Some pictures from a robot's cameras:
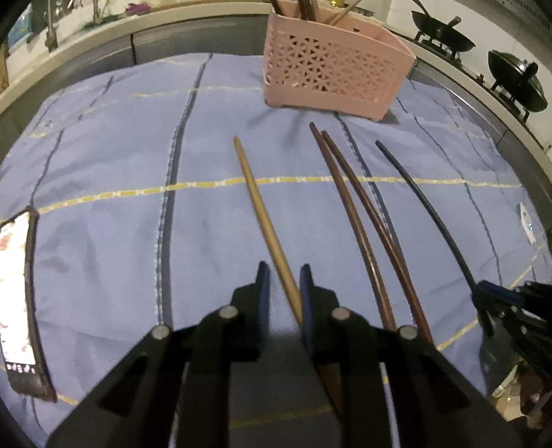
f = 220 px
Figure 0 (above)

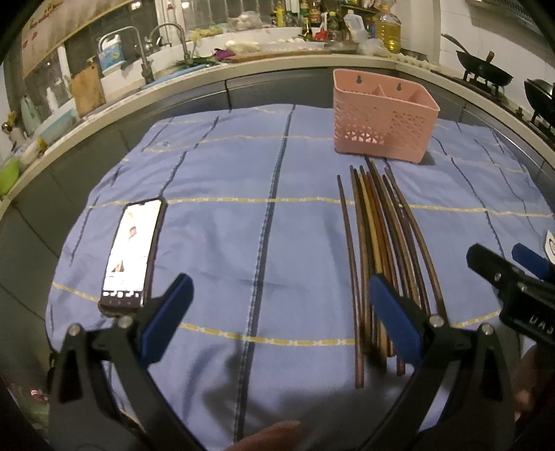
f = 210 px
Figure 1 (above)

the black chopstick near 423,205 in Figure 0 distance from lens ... 17.8 cm
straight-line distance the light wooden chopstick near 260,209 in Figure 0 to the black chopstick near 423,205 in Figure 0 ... 15.5 cm
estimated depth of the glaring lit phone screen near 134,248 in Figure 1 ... 21.3 cm
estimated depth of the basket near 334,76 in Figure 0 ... 18.5 cm
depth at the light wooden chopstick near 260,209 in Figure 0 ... 14.5 cm
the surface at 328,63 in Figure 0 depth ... 17.2 cm
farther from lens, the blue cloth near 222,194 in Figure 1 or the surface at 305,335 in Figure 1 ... The blue cloth near 222,194 in Figure 1
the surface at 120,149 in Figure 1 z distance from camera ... 54.1 cm
